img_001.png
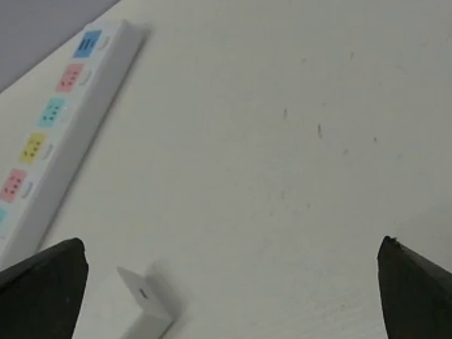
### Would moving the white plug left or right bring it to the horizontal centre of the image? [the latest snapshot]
right

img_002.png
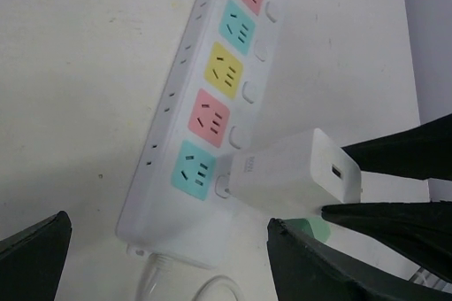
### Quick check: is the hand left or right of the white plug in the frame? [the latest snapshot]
left

